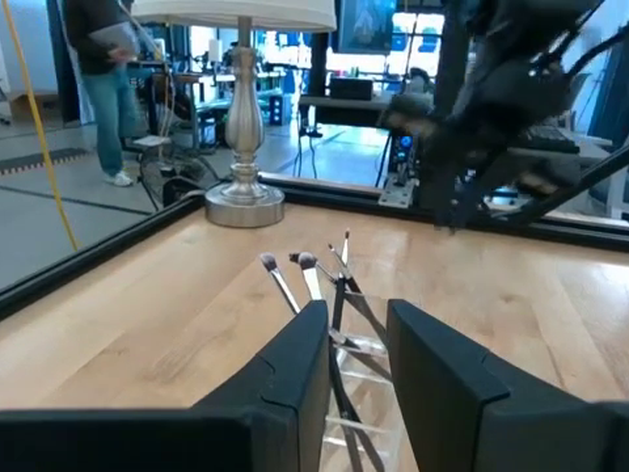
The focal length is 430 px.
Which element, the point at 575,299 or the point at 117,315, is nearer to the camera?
the point at 117,315

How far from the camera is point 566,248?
629 mm

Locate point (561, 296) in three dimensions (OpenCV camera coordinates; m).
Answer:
(0.287, 0.071, 0.492)

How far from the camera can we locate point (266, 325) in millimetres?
405

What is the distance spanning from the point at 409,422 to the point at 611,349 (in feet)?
1.354

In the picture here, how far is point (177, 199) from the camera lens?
72.5 cm

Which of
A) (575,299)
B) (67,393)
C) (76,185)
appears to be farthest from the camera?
(76,185)

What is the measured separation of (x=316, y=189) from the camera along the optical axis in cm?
79.6

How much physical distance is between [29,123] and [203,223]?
234.79 inches

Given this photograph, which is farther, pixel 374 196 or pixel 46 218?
pixel 46 218

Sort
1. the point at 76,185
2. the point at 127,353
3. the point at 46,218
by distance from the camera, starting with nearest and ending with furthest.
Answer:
the point at 127,353 < the point at 46,218 < the point at 76,185

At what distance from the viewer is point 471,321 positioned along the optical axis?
0.434 m

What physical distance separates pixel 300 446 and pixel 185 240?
54.8cm

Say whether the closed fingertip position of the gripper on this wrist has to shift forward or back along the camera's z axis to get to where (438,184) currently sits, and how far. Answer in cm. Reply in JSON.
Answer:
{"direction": "forward", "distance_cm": 27.6}

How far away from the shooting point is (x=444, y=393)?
0.069m

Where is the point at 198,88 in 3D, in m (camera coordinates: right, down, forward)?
(-1.132, -1.437, 4.129)

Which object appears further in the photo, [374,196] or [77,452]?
[374,196]

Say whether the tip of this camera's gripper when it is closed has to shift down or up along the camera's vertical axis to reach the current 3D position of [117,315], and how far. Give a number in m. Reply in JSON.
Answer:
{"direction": "down", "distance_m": 0.056}

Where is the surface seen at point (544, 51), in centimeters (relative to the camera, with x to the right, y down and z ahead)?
(18.5, -14.9, 34.2)

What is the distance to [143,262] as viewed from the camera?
1.675 feet

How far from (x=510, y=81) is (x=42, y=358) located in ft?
1.440

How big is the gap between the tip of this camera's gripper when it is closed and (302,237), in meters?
0.507

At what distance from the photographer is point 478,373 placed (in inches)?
2.62

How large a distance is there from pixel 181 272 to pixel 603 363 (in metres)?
0.438

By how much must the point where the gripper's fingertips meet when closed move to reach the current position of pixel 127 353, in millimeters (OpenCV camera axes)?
(-167, 79, 245)

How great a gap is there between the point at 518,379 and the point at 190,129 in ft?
14.078

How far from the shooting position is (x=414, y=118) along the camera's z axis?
1.251 ft
